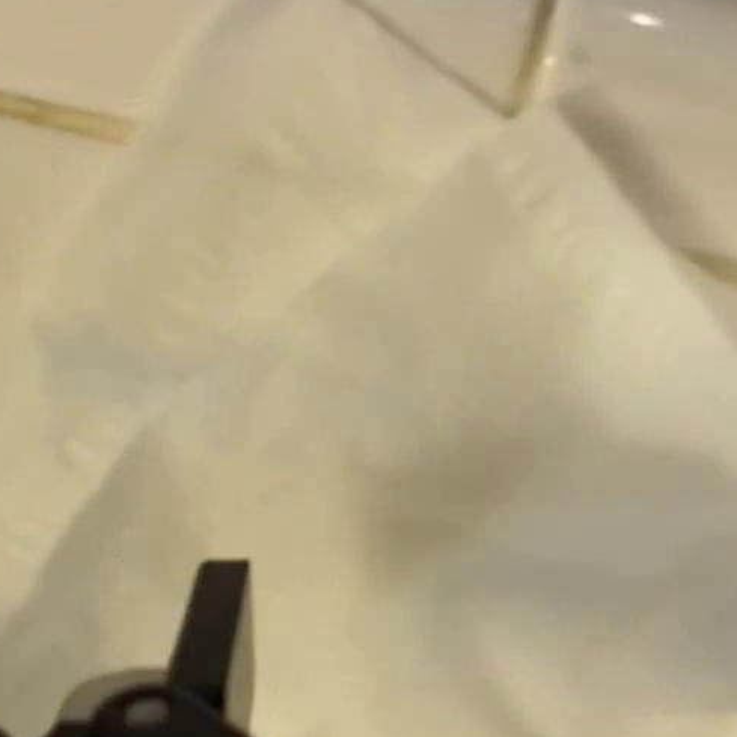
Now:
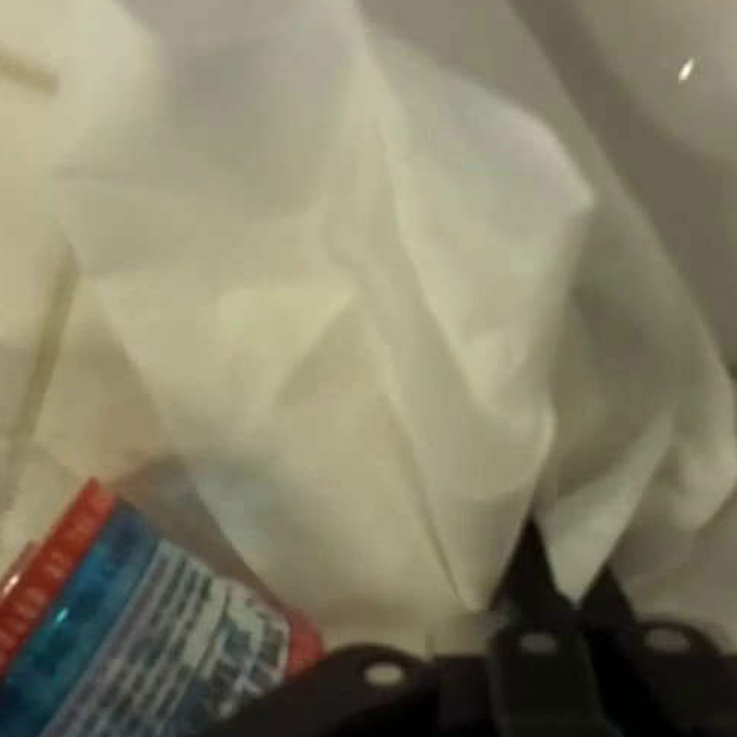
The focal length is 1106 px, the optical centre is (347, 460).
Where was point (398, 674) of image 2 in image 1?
on the gripper
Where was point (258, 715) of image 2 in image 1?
on the gripper
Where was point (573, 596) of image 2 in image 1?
on the gripper
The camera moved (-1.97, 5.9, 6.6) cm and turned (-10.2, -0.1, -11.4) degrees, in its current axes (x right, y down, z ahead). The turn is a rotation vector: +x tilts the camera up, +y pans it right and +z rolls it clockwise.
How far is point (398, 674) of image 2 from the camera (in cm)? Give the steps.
Match in image 1: it moves with the camera, so can't triangulate
Estimated depth ≈ 12.0 cm
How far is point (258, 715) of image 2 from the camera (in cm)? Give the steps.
Match in image 1: it moves with the camera, so can't triangulate
Estimated depth ≈ 11.3 cm
